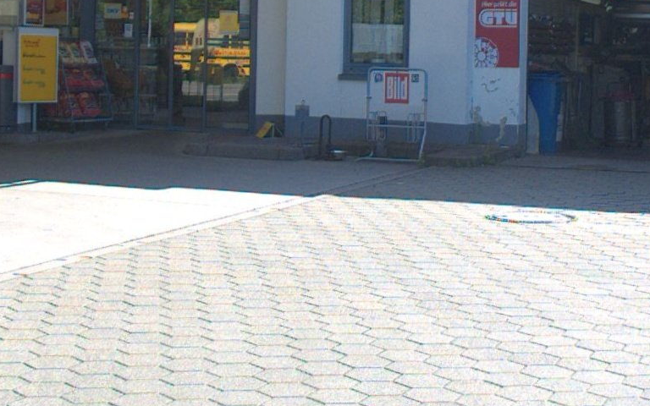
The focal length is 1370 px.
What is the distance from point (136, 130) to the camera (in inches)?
738

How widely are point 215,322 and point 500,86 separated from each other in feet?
37.9

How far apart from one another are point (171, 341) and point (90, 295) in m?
1.22

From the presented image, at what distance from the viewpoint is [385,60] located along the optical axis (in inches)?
670

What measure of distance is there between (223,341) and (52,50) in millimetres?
13511

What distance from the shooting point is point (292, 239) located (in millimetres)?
9300

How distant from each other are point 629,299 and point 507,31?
1058 centimetres

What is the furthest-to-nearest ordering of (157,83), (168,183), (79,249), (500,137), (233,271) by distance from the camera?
1. (157,83)
2. (500,137)
3. (168,183)
4. (79,249)
5. (233,271)

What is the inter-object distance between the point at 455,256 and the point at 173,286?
75.6 inches

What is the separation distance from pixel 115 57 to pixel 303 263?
12565 millimetres

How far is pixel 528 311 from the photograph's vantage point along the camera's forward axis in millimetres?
7133

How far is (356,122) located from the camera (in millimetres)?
18325

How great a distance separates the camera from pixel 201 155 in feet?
52.0

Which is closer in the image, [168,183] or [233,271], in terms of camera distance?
[233,271]

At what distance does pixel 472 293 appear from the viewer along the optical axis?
7.57m

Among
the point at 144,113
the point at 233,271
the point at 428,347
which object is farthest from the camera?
the point at 144,113

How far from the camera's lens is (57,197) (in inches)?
456

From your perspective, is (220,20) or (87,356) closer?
(87,356)

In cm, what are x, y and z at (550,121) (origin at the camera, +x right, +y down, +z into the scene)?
(305, -105, 1836)

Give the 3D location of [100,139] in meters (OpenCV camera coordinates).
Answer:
(-2.90, -0.79, 17.83)

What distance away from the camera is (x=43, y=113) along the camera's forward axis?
20.7 meters

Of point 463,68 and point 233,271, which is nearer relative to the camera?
point 233,271

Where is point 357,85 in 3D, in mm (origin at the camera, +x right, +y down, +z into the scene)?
(437, -1501, 18252)
